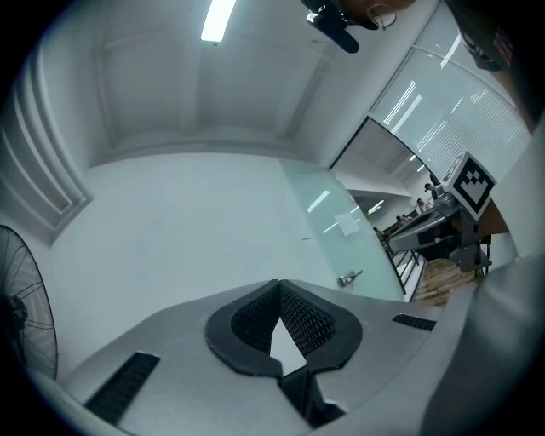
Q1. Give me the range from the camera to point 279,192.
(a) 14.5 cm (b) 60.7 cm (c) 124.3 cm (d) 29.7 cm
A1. (c) 124.3 cm

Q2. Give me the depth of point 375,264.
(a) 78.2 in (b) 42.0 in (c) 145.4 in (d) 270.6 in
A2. (b) 42.0 in

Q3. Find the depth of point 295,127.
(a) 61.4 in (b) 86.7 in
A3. (b) 86.7 in

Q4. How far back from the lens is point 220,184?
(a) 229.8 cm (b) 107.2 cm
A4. (b) 107.2 cm

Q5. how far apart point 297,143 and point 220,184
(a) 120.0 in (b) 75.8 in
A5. (b) 75.8 in

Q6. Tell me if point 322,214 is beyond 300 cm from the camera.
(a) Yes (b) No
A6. (b) No

